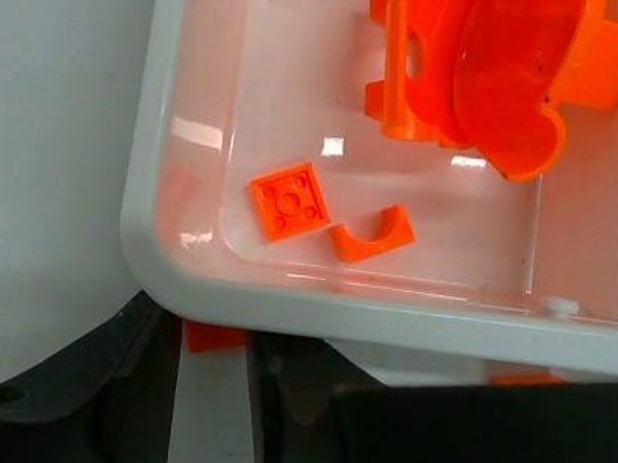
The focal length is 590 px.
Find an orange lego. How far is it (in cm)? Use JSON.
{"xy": [290, 201], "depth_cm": 14.8}
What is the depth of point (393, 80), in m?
0.120
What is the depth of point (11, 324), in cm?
15.4
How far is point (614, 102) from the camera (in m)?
0.115
